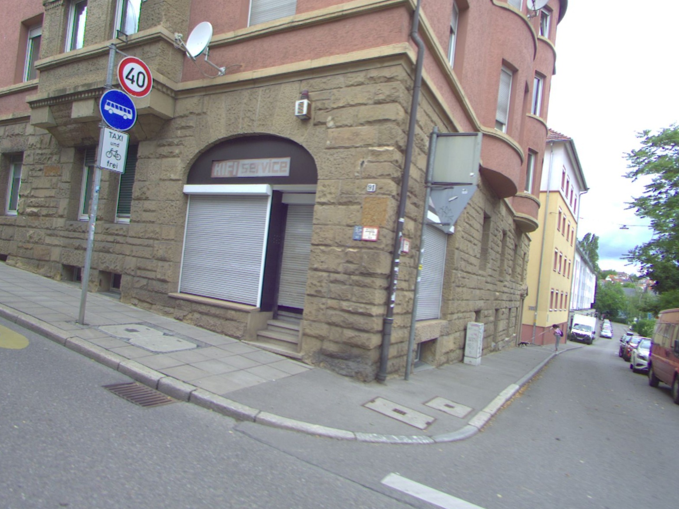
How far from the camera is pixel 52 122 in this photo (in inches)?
384

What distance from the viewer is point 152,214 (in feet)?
28.4

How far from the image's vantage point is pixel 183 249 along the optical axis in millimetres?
8381

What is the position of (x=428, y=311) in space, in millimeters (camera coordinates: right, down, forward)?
(1867, 1166, 9171)

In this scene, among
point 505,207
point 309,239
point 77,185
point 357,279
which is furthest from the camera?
point 505,207

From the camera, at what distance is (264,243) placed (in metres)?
7.54

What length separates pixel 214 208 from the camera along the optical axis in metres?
8.16

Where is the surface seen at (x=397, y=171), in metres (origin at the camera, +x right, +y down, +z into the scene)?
(0.84, -1.17, 6.32)

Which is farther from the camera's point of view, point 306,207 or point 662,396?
point 662,396

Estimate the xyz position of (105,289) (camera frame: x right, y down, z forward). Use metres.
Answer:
(-5.31, 0.76, 9.43)

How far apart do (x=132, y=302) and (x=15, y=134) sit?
6918 millimetres

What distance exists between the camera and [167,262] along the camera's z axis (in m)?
8.35

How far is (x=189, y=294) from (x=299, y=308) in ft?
7.58

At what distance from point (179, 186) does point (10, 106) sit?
26.2ft

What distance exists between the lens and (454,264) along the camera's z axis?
10110mm

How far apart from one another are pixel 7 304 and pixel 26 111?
24.1ft

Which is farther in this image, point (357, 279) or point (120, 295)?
point (120, 295)

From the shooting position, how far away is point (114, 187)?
31.0 ft

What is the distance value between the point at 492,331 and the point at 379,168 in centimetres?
1105

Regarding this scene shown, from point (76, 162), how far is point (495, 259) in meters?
12.9

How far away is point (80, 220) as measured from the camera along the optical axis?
10270 millimetres

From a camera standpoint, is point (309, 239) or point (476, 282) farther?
point (476, 282)

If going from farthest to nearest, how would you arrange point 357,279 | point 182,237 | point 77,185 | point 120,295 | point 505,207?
1. point 505,207
2. point 77,185
3. point 120,295
4. point 182,237
5. point 357,279
